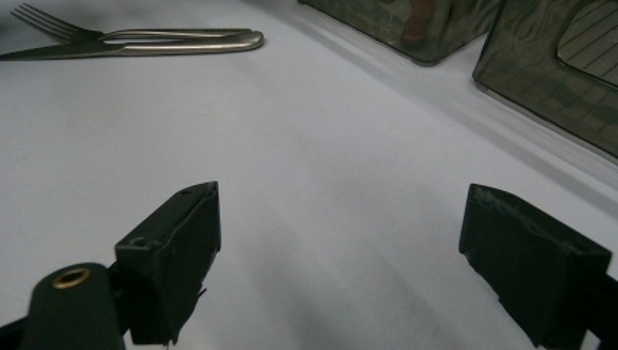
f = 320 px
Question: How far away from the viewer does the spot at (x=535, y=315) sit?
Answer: 2.6 in

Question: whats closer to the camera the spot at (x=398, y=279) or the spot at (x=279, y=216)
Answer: the spot at (x=398, y=279)

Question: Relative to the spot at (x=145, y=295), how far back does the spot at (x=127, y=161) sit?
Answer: 4.5 in

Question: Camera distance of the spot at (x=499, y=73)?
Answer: 6.9 in

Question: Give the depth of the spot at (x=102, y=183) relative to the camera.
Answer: 6.7 in

